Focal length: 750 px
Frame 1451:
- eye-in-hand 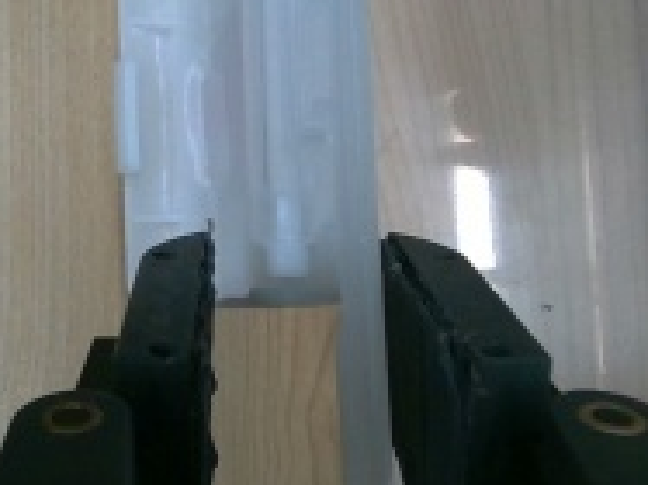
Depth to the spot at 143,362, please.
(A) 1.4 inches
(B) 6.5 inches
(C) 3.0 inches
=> C
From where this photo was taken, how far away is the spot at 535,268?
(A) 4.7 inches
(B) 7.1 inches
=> B
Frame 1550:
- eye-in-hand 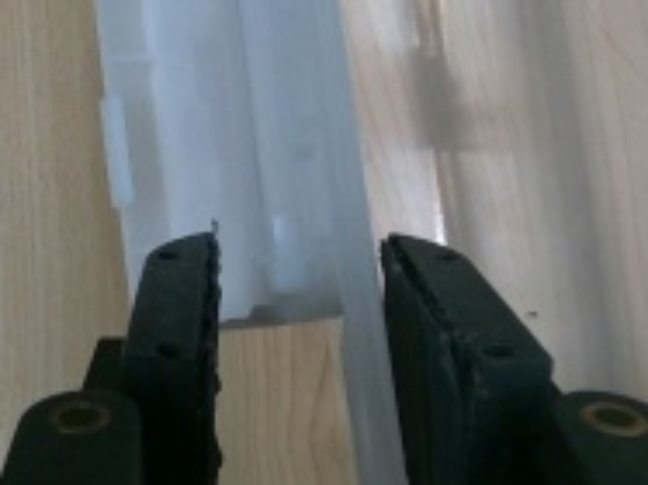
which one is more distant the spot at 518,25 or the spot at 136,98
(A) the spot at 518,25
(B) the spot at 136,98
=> A
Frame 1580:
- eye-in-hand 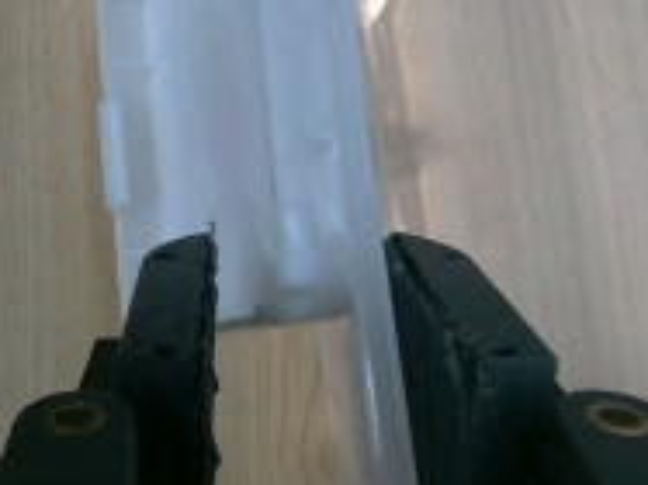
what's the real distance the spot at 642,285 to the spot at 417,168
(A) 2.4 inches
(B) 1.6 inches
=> A
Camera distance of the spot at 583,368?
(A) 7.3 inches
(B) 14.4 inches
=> A
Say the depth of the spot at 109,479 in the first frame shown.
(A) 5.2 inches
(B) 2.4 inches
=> B
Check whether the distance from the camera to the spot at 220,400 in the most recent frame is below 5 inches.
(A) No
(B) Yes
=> A
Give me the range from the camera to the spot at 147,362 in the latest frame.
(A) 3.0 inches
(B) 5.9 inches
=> A
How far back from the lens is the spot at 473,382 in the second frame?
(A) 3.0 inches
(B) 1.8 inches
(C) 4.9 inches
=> A
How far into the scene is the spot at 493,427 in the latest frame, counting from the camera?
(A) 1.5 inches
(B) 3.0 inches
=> B
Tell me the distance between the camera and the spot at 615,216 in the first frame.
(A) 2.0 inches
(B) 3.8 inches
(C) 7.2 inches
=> C
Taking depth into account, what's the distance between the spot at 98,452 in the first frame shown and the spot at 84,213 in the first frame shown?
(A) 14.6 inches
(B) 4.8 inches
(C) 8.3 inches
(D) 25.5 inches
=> B
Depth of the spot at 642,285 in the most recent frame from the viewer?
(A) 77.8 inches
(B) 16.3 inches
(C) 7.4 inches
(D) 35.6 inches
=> C
